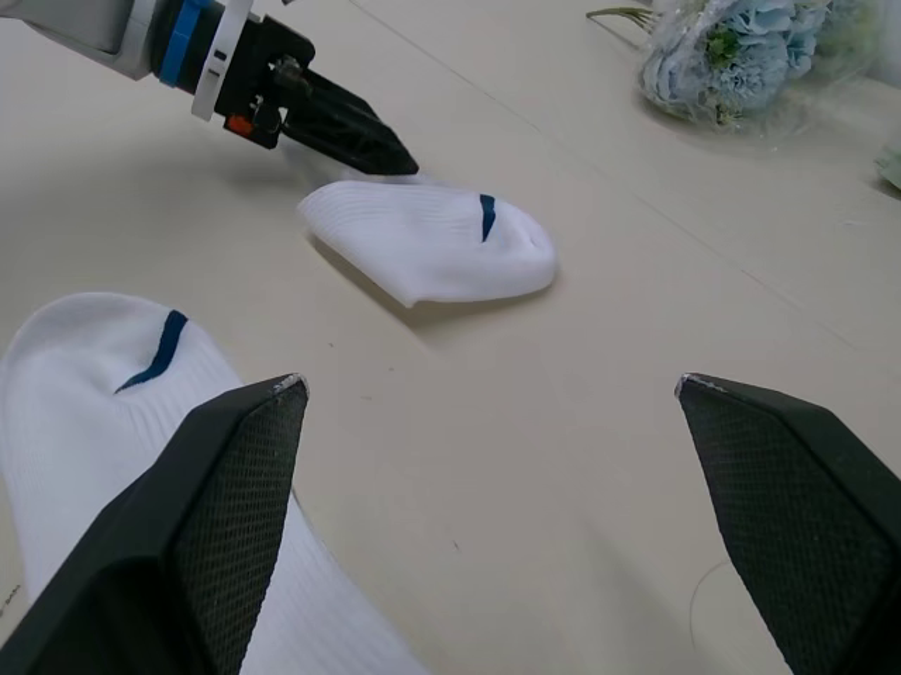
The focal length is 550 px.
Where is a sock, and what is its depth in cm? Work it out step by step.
Location: (430, 242)
Endpoints: (322, 241), (553, 251)
Size in pixels = sqrt((553 - 322)^2 + (251 - 241)^2) = 231 px
Real size ≈ 11.8 cm
Depth = focal length * real size / size in pixels = 550 * 11.8 / 231 = 28.1 cm
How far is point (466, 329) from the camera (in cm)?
24.9
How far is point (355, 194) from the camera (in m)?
0.281
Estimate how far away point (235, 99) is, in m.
0.276
